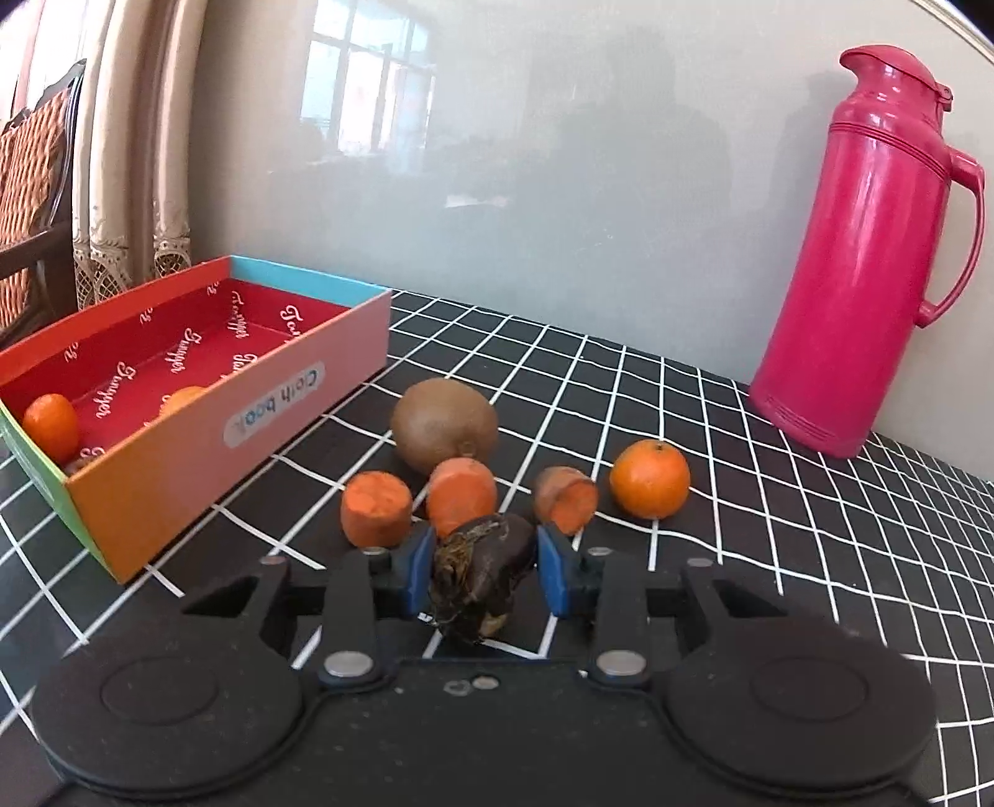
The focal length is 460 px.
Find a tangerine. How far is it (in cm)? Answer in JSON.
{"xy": [650, 478], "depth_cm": 21.5}
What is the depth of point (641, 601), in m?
0.072
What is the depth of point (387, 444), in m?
0.253
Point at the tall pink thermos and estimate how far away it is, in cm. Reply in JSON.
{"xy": [864, 261], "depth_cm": 25.8}
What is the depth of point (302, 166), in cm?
48.6
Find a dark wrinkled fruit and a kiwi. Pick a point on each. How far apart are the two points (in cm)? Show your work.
Dark wrinkled fruit: pixel (481, 574), depth ≈ 11.7 cm
Kiwi: pixel (444, 424), depth ≈ 21.0 cm
Gap across the image ≈ 4.3 cm
Depth gap = 21.0 − 11.7 = 9.3 cm
Total distance = √(gap across the image² + depth gap²) = √(4.3² + 9.3²) = 10.2 cm
